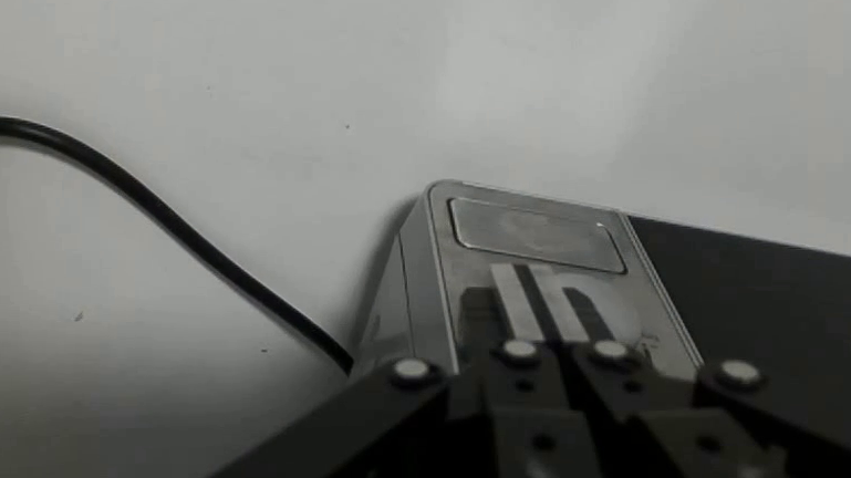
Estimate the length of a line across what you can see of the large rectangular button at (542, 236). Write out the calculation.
Actual size ≈ 6.0 cm
Edges: (451, 221), (617, 249)
Size in pixels = √((617 - 451)² + (249 - 221)²) = 168 px
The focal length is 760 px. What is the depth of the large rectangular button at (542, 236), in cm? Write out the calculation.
Depth = focal length · actual size / size in pixels = 760 · 6.0 / 168 = 27.1 cm
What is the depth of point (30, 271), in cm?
30.8
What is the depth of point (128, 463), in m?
0.387
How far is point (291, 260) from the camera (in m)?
0.310
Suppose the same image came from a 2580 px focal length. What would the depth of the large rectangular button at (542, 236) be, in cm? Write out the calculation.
Depth = focal length · actual size / size in pixels = 2580 · 6.0 / 168 = 92.1 cm
